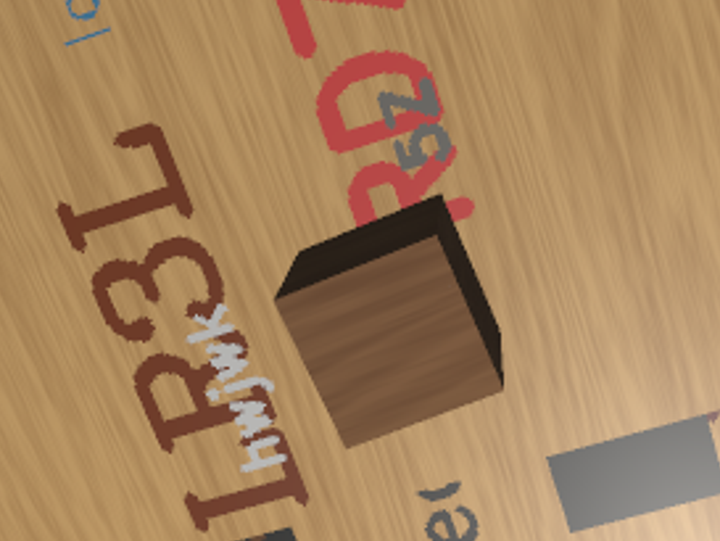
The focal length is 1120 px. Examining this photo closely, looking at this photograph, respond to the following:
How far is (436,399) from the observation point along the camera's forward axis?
242 millimetres

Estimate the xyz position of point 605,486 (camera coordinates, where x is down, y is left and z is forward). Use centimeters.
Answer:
(5.6, -6.3, 28.5)

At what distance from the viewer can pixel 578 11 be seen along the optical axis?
0.825 ft

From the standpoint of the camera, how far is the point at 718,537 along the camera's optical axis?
0.940 ft

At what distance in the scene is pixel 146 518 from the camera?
0.301 metres

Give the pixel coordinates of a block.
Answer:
[391,323]

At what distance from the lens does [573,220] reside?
266 mm

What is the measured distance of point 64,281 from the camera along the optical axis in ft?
0.927

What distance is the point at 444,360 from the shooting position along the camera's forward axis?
0.239m

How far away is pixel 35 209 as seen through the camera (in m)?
0.278
